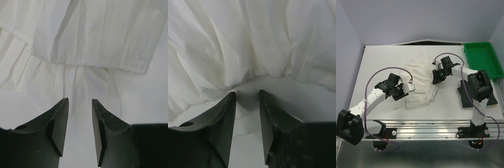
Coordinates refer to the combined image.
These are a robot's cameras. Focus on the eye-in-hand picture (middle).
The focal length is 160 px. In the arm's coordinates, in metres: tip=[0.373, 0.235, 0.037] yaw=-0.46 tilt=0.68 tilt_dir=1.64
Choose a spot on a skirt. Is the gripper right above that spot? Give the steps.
Skirt: pixel (283, 26)
Going straight down, the gripper lands at: (249, 93)
Error right in the image ≈ 0.031 m
Error up in the image ≈ 0.061 m
Image right, in the arm's axes = (cos(yaw), sin(yaw)) = (cos(-0.46), sin(-0.46)) = (0.896, -0.444)
Image up, in the arm's axes = (-sin(yaw), cos(yaw)) = (0.444, 0.896)
Move = error right × image right + error up × image up = 0.031 × (0.896, -0.444) + 0.061 × (0.444, 0.896) = (0.055, 0.041) m
New position = tip + move = (0.373, 0.235) + (0.055, 0.041) = (0.428, 0.276) m
Length of the move = √(0.055² + 0.041²) = 0.069 m
Lined up (within 0.02 m)? 0.069 ≥ 0.02, so no
